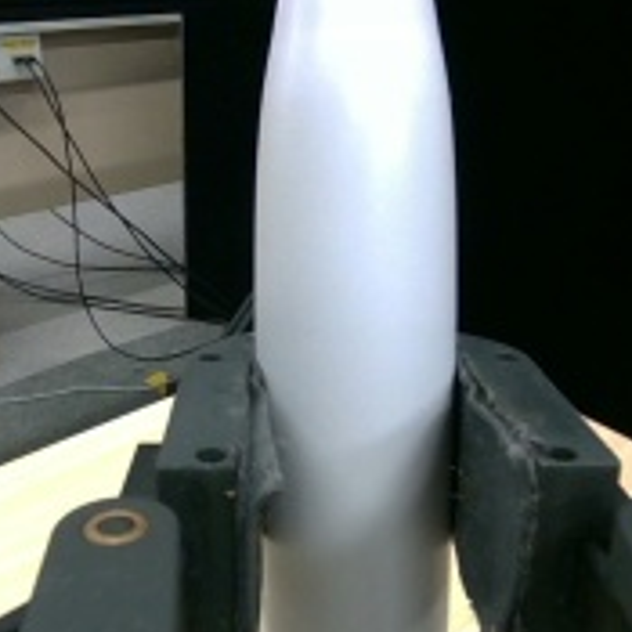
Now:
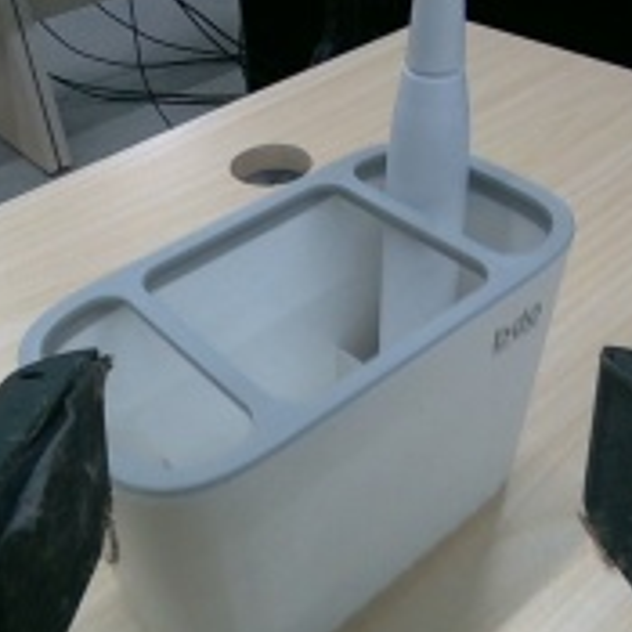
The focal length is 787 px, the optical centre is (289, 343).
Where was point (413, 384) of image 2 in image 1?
out of view
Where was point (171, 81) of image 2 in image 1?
[109, 286]
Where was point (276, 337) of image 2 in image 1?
out of view
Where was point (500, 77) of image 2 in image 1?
hidden
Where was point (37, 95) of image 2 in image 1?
out of view
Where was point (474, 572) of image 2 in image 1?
out of view
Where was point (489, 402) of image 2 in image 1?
out of view
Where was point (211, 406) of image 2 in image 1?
out of view
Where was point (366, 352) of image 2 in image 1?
out of view
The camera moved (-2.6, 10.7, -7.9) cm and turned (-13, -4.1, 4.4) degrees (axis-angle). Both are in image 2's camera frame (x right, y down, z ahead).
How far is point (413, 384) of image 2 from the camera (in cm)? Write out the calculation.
Same point in image 1: out of view, so can't triangulate
Depth ≈ 19.2 cm
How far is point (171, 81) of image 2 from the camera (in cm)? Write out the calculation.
Same point in image 1: (109, 286)
Lens distortion: small
Without the rotation = (109, 286) rotated by (13, 4.1, -4.4) degrees = (150, 115)
Shift in y = 115 − 81 = 34 px
Pixels from centre = 115 − 343 = -228 px
Depth = (focal length × move down − pixels from centre × move ahead) ÷ shift = (787 × 10.7 − (-228) × (-7.9)) ÷ 34 = (8420.9 − 1801.2) ÷ 34 = 6619.7 ÷ 34 = 194.7 cm
